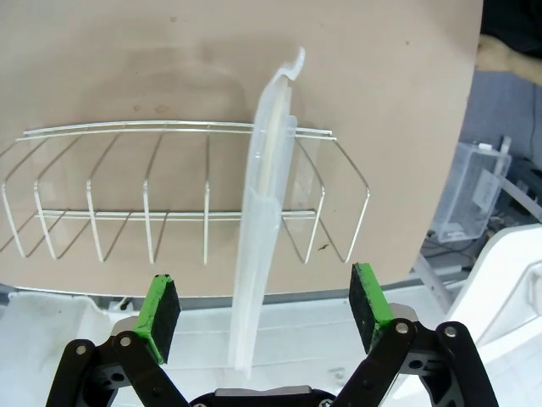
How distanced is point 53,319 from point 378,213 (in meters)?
1.601

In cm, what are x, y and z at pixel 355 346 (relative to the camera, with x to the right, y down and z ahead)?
(42.0, 68.1, 139.7)

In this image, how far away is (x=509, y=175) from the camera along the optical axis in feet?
4.765

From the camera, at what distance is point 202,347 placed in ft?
4.372

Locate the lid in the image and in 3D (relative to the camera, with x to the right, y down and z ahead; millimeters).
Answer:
(263, 221), at (-3, 5, 122)

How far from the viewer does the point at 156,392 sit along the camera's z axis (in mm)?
71

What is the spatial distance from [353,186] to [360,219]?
0.129 feet

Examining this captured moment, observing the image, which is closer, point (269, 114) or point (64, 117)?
point (269, 114)

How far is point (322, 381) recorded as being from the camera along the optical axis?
1214 mm

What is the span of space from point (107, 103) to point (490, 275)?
64.5cm

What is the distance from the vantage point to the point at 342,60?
0.800 feet

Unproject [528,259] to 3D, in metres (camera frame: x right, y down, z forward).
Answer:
(0.537, 0.105, 0.476)

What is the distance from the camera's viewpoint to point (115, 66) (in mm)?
215

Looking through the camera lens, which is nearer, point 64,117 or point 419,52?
point 64,117

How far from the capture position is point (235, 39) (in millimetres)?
222

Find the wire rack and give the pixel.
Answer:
[169,196]

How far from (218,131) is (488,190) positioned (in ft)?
5.650

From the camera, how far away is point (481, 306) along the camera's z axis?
1.732 feet

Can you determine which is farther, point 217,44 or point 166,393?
point 217,44
